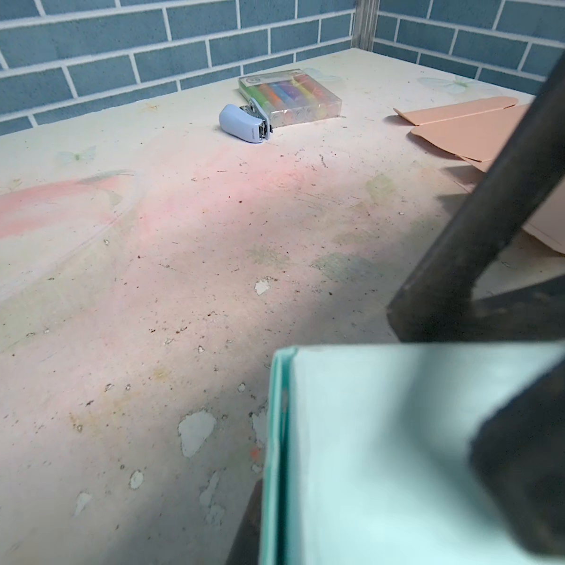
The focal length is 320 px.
Operator: Consider two statements: the small blue stapler at (246, 125) is to the right of the flat peach cardboard blank at (474, 132), and the small blue stapler at (246, 125) is to the left of the flat peach cardboard blank at (474, 132). Which statement fails, the first claim or the second claim?
(A) the second claim
(B) the first claim
Robot: (B)
Operator: From the camera's spot, on which side of the flat peach cardboard blank at (474, 132) should I tell someone to look for the small blue stapler at (246, 125), right or left?
(A) right
(B) left
Robot: (B)
